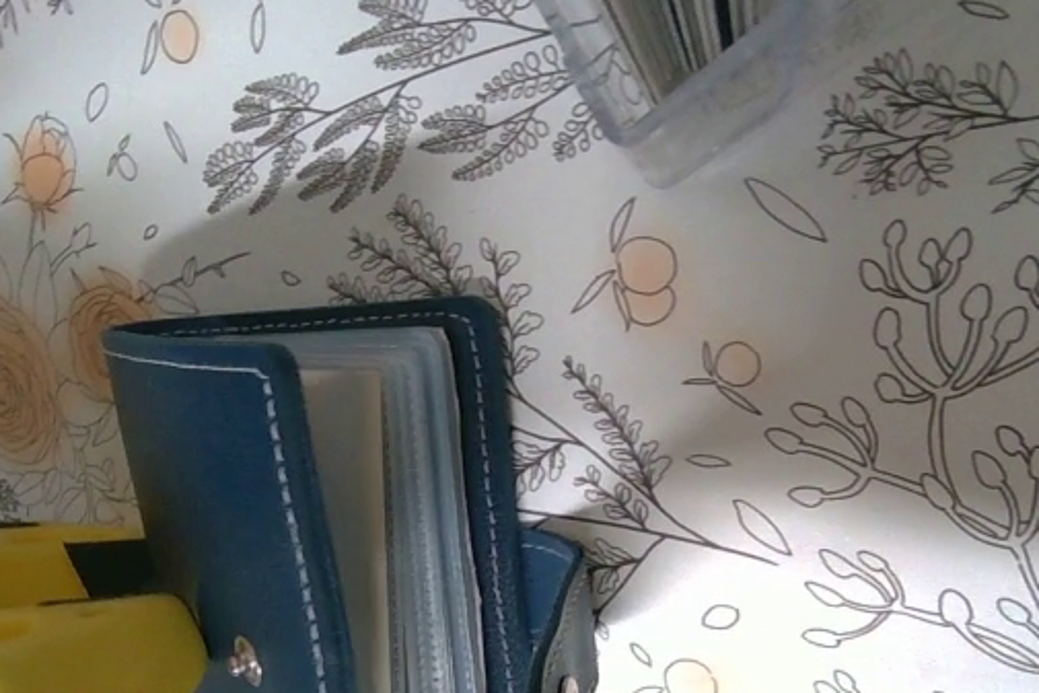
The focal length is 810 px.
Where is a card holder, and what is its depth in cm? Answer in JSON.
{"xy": [317, 451], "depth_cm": 11.5}
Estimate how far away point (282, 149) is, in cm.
14.4
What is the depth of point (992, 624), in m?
0.115
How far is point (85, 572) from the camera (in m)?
0.164
